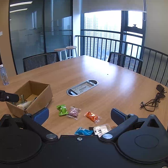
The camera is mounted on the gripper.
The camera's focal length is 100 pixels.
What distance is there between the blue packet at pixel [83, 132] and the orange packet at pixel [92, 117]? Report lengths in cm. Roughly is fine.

Straight line: 9 cm.

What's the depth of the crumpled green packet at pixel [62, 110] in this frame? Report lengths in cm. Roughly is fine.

Roughly 44 cm.

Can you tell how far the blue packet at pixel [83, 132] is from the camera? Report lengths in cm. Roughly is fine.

Roughly 34 cm.

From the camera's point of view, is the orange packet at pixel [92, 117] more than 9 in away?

yes

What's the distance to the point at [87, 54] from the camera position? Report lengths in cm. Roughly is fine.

Around 251 cm.

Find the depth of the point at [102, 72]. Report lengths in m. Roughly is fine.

0.87 m from the camera.

